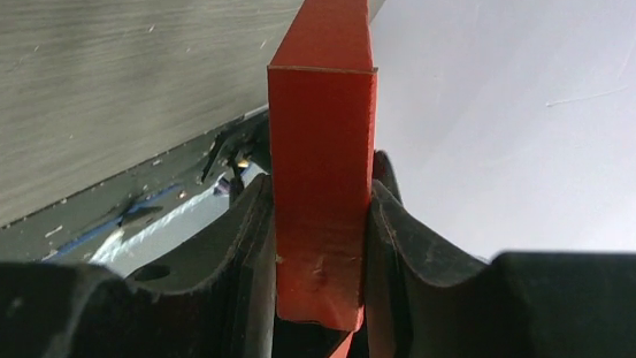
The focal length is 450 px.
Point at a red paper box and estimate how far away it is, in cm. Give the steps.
Position in the image: (322, 121)
Edges: (273, 157), (373, 157)
Size in pixels = 373 - 273 = 100 px
Physical size ≈ 2.4 cm
Depth = focal length · physical size / size in pixels = 450 · 2.4 / 100 = 10.8 cm
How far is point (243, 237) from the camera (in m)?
0.088
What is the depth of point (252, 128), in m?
0.517
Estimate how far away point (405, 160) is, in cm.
80.8
